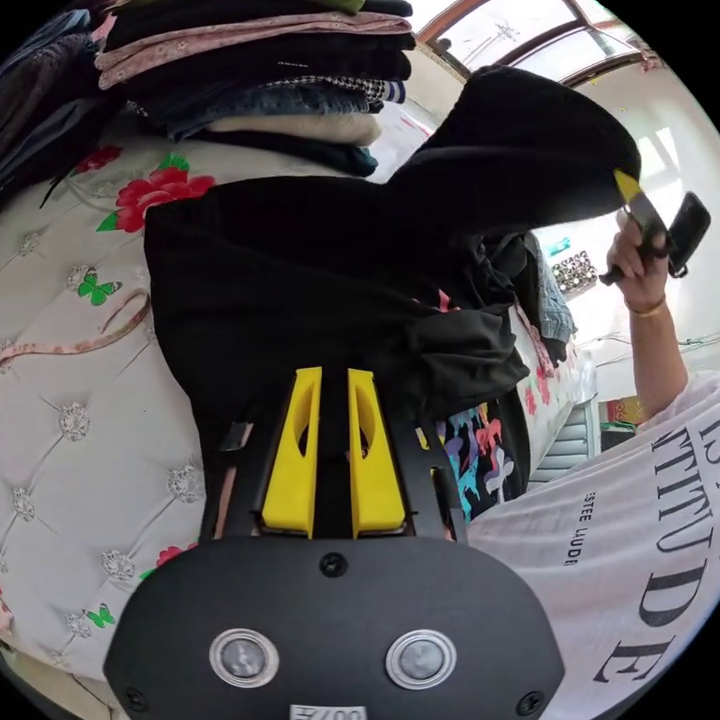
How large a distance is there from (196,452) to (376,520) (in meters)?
0.22

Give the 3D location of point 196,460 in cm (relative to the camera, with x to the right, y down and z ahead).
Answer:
(-15.9, 9.7, 19.9)

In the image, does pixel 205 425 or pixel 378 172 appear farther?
pixel 378 172

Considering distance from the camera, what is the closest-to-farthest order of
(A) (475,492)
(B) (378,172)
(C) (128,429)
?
1. (C) (128,429)
2. (A) (475,492)
3. (B) (378,172)

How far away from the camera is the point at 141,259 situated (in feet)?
0.68

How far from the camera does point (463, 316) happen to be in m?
0.39

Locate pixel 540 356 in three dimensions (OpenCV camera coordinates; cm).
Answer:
(67.7, -1.8, 80.3)

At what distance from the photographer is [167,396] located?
7.76 inches

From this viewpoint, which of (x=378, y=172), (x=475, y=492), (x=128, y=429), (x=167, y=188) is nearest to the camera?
(x=128, y=429)

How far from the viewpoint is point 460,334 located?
377 millimetres

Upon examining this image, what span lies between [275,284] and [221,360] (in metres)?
0.10

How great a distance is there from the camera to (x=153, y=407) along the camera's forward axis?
187mm

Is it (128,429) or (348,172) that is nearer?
(128,429)

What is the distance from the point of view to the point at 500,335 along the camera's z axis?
0.51 meters

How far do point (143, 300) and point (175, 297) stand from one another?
64mm

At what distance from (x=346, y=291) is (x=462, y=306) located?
0.31m

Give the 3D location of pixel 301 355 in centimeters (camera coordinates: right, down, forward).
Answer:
(-6.2, -0.6, 26.0)

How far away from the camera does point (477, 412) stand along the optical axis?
432 mm

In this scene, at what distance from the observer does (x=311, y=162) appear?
0.41m

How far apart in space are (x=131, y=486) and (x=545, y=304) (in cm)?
111.7

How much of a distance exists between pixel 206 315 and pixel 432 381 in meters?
0.28

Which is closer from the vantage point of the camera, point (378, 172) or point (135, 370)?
point (135, 370)

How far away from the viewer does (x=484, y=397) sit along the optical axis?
0.38 metres
